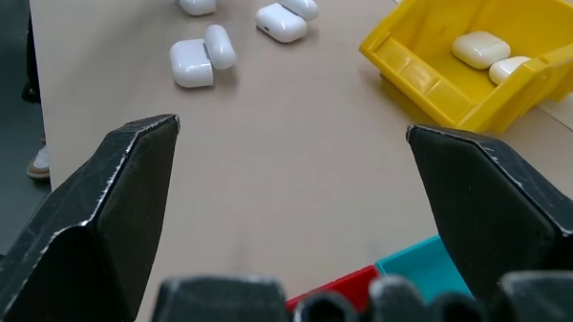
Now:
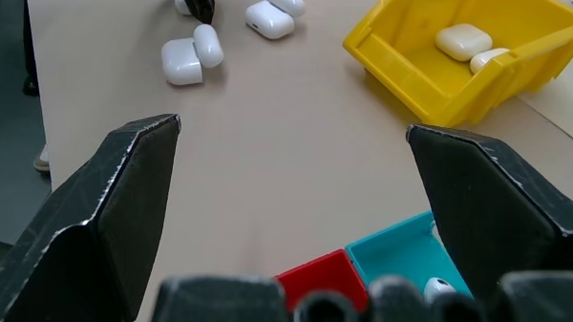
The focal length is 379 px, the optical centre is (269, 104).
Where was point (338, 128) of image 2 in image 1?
[356, 135]
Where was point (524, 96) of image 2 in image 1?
[546, 105]
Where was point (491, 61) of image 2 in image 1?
[521, 67]
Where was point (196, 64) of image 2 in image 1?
[207, 65]
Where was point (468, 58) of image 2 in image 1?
[487, 66]
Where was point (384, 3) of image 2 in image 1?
[404, 6]
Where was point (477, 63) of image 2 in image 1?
[497, 71]
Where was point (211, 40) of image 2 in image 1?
[223, 41]
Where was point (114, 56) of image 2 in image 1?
[119, 57]
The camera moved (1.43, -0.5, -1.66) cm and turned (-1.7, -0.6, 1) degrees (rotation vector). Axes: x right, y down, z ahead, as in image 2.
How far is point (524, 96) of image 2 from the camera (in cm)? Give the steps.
In image 1: (546, 105)
Lens distortion: small
Corrected for the turn = (546, 105) rotated by (1.7, 0.6, -1) degrees = (552, 89)
Disparity in x = 552 - 524 = 28 px
Pixels from centre = 552 - 269 = 283 px
Depth = (focal length · move right - pixels from centre · move ahead) / disparity = (379 · 1.43 - 283 · (-1.66)) / 28 = (541.97 - (-469.78)) / 28 = 1011.75 / 28 = 36.1 cm
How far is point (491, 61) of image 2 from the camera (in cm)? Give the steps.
In image 1: (521, 67)
Lens distortion: small
Corrected for the turn = (521, 67) rotated by (1.7, 0.6, -1) degrees = (527, 51)
Disparity in x = 527 - 491 = 36 px
Pixels from centre = 527 - 269 = 258 px
Depth = (focal length · move right - pixels from centre · move ahead) / disparity = (379 · 1.43 - 258 · (-1.66)) / 36 = (541.97 - (-428.28)) / 36 = 970.25 / 36 = 27.0 cm
